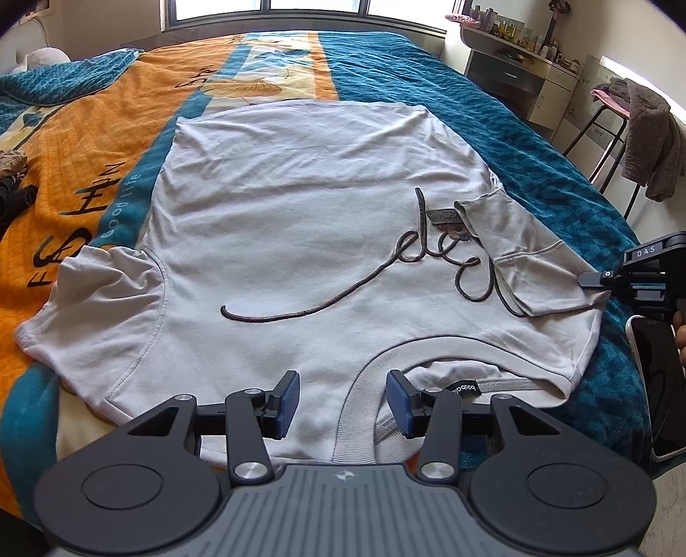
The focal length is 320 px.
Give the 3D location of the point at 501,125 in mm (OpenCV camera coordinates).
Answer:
(292, -332, 485)

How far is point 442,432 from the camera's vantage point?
7.4cm

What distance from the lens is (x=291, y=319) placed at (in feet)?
0.73

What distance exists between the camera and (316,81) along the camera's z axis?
1.880 feet

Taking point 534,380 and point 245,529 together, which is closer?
point 245,529

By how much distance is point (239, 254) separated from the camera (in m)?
0.26

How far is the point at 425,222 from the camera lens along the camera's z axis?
0.31m

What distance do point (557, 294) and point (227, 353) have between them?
11.70 inches

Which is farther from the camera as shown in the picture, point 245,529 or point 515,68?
point 515,68

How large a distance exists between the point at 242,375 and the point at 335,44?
122.5cm

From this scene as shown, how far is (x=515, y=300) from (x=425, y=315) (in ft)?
0.31

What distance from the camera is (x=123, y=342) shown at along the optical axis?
181 millimetres

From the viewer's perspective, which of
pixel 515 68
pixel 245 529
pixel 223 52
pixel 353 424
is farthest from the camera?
pixel 515 68

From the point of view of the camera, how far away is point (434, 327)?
0.22 m

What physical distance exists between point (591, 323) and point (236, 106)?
590 millimetres

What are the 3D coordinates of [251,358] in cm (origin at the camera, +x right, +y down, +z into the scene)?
(-6.1, 3.6, 19.3)

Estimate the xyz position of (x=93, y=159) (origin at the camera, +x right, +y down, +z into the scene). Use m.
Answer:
(-0.412, -0.230, 0.355)

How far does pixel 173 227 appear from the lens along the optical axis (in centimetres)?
27.9

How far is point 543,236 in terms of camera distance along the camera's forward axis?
0.30 meters

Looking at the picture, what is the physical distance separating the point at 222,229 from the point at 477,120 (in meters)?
0.53

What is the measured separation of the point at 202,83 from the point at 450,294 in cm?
73.6

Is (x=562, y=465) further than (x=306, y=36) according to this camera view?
No

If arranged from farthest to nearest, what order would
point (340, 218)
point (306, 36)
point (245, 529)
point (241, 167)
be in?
point (306, 36), point (241, 167), point (340, 218), point (245, 529)
